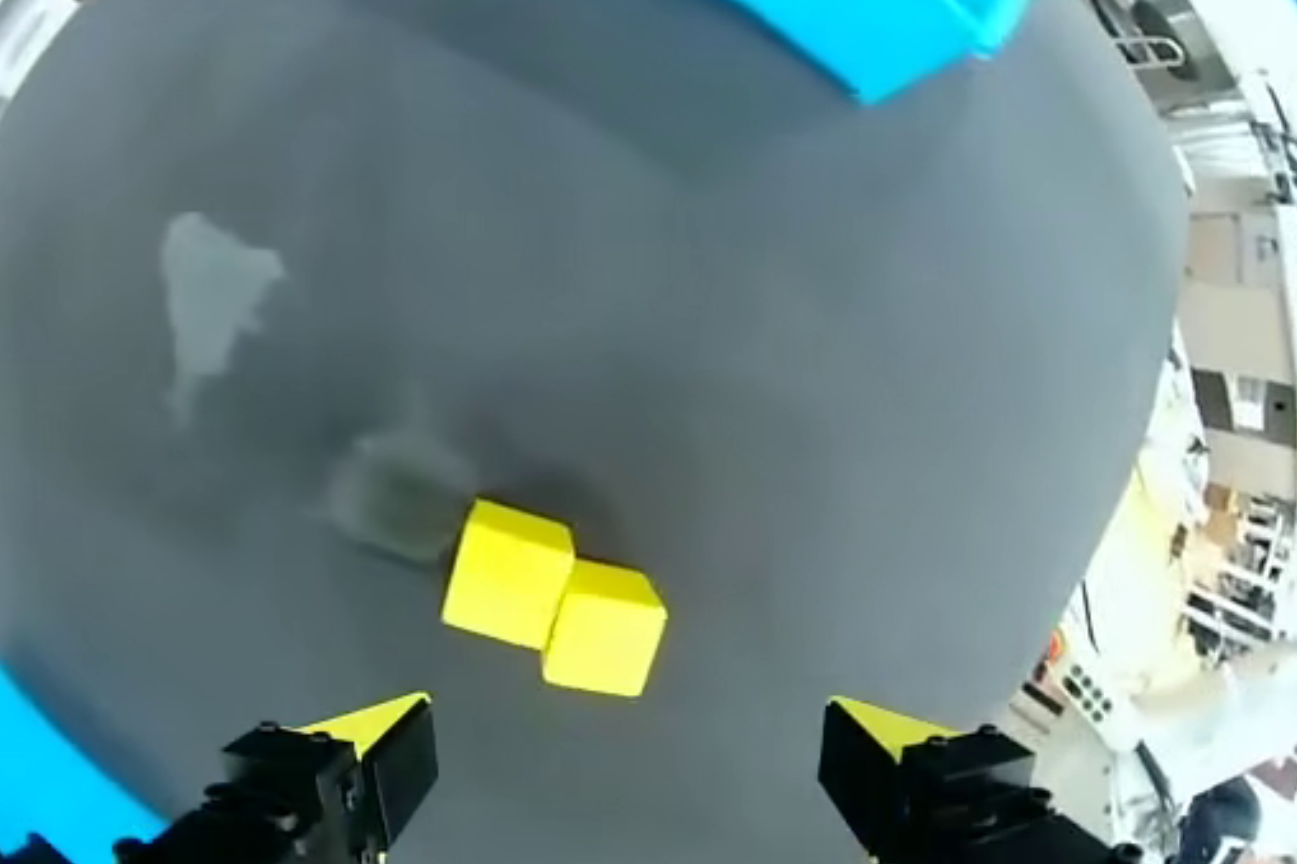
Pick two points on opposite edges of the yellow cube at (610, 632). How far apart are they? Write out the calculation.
Real size ≈ 3.1 cm
Opposite edges: (556, 615), (656, 648)
Size in the image = √((656 - 556)² + (648 - 615)²) = 105 px
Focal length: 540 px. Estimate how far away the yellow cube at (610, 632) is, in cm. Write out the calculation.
Distance = focal length · real size / size in the image = 540 · 3.1 / 105 = 15.9 cm
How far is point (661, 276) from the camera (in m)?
0.16
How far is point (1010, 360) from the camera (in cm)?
19.5
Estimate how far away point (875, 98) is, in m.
0.14
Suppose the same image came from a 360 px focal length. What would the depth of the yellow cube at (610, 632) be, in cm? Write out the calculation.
Distance = focal length · real size / size in the image = 360 · 3.1 / 105 = 10.6 cm
